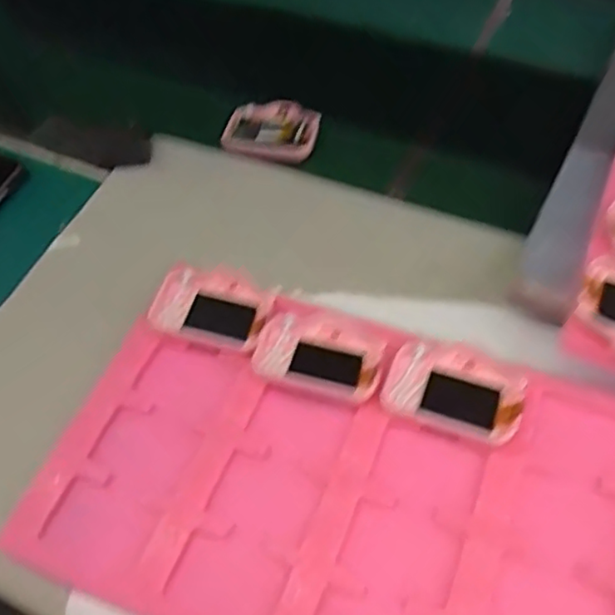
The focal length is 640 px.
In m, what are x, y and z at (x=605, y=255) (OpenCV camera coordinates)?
(0.188, -0.033, 0.402)

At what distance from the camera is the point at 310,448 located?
0.410 metres

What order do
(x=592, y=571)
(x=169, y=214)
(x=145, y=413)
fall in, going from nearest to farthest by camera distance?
(x=592, y=571) → (x=145, y=413) → (x=169, y=214)

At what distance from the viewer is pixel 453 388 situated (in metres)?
0.413

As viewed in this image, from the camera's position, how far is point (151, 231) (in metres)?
0.564

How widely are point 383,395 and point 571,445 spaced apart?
117 millimetres

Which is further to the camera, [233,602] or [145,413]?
[145,413]

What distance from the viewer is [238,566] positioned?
370mm

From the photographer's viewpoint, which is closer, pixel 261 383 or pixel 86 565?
pixel 86 565

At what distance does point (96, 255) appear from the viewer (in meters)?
0.545

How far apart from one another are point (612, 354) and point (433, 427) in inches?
4.50

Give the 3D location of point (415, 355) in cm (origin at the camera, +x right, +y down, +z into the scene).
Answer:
(7.2, 3.2, 42.4)

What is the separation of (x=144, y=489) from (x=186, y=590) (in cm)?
6.8

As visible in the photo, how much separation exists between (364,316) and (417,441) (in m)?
0.101

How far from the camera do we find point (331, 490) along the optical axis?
39.3cm

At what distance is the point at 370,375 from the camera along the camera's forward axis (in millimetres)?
422

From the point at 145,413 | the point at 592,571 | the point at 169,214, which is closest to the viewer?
the point at 592,571

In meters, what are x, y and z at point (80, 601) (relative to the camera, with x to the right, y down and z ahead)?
(-0.133, 0.172, 0.373)

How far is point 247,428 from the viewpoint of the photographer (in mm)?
422

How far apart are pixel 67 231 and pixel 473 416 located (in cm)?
36.1

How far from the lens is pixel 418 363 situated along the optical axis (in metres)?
0.422

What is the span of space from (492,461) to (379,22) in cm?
68.7

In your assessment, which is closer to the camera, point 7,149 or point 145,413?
point 145,413
